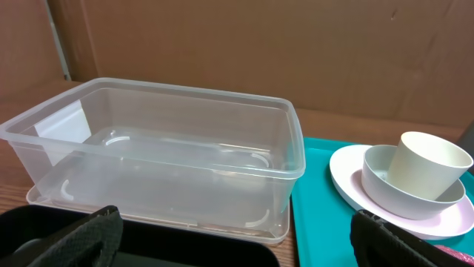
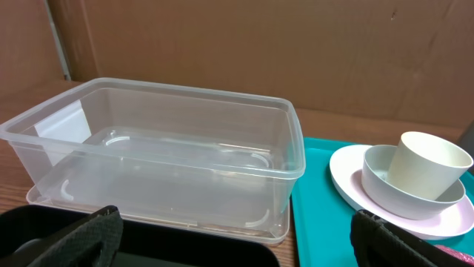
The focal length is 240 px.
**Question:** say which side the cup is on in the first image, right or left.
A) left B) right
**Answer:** B) right

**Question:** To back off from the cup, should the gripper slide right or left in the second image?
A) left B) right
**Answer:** A) left

